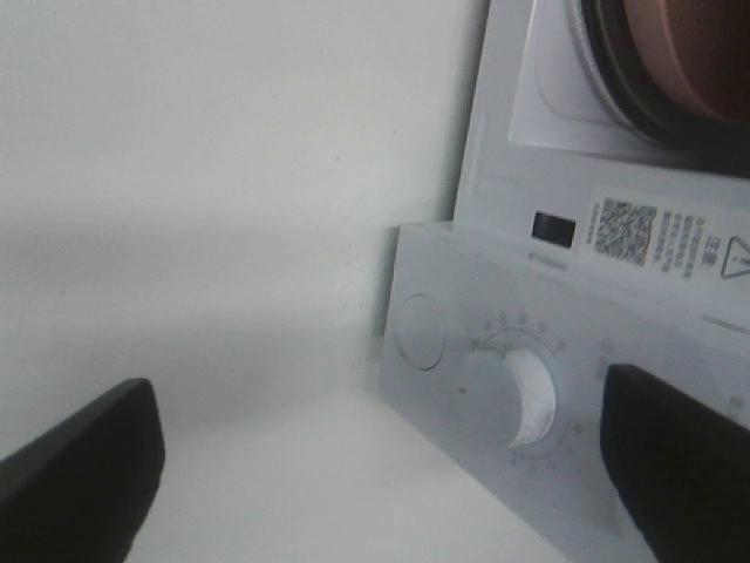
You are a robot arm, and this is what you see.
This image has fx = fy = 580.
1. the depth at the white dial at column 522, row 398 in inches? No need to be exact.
The depth is 8 inches.
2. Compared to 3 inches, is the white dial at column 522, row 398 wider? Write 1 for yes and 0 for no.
0
